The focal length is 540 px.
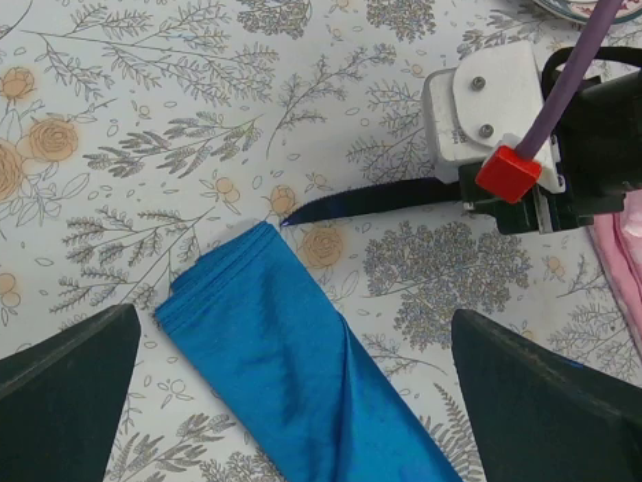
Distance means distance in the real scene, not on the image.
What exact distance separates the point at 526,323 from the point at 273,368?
0.631 ft

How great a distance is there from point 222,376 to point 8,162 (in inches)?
6.87

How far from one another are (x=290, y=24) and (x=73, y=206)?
0.190m

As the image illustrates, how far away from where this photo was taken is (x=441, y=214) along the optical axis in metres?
0.385

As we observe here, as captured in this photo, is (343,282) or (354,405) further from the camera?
(343,282)

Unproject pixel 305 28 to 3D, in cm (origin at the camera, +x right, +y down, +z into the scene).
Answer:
(-1.1, -14.7, 37.6)

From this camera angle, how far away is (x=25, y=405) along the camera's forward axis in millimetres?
87

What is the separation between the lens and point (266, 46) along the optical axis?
0.365 meters

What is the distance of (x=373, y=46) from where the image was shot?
1.282ft

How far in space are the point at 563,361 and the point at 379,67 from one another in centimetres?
32.1

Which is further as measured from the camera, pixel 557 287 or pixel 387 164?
pixel 557 287

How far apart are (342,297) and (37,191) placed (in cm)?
19.5

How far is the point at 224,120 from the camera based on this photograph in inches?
13.64

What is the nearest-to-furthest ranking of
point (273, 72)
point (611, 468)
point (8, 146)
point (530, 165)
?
point (611, 468)
point (530, 165)
point (8, 146)
point (273, 72)

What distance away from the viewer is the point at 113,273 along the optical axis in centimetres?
31.0

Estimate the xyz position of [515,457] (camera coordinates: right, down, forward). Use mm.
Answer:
(39, 43, 107)

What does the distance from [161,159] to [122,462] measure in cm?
17.8

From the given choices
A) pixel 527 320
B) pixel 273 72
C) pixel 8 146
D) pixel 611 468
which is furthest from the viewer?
pixel 527 320

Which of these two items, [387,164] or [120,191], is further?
[387,164]

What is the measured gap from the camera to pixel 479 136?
8.66 inches

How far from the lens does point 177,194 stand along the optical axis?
329mm

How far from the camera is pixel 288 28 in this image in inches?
14.65

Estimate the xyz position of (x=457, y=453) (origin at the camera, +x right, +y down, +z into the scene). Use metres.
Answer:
(0.091, 0.142, 0.359)
